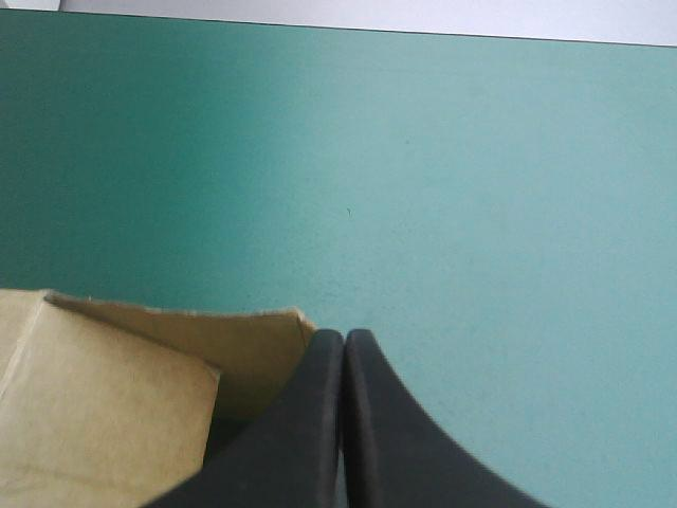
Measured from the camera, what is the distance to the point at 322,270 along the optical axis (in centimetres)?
41.5

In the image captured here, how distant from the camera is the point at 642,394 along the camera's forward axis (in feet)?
1.187

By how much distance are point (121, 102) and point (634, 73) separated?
49.4cm

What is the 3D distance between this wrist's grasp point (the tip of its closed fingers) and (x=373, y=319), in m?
0.275

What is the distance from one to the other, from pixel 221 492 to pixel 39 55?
1.958 ft

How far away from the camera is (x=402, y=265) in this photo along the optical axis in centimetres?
41.5

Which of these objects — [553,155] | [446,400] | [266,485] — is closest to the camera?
[266,485]

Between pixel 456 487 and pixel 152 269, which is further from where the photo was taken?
pixel 152 269

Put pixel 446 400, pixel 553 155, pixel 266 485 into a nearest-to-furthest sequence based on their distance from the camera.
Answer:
pixel 266 485, pixel 446 400, pixel 553 155

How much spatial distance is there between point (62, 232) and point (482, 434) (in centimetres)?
36.1

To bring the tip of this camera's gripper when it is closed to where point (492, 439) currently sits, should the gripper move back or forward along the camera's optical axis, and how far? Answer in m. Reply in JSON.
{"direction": "forward", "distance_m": 0.228}

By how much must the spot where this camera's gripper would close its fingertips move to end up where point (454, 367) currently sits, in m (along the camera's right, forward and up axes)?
(0.082, 0.252, -0.067)

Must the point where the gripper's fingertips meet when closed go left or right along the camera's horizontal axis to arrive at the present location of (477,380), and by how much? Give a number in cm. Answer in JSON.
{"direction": "right", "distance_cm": 9.7}

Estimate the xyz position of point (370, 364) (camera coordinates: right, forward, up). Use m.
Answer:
(0.006, 0.100, -0.026)

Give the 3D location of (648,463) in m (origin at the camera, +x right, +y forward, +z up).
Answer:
(0.202, 0.341, -0.151)

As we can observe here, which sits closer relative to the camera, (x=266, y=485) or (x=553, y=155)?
(x=266, y=485)

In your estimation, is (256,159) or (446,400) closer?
(446,400)

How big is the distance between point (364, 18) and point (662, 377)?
0.446 m

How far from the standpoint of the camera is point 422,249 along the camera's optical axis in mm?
421

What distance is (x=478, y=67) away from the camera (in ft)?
1.695

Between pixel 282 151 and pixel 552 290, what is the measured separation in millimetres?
254

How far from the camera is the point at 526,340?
0.382 meters

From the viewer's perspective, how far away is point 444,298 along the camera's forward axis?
400 millimetres

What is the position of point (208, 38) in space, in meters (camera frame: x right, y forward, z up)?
(-0.135, 0.552, 0.200)

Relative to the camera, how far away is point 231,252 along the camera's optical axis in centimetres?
42.4

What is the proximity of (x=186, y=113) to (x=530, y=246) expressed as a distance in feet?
1.089

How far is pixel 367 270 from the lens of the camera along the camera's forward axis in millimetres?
414
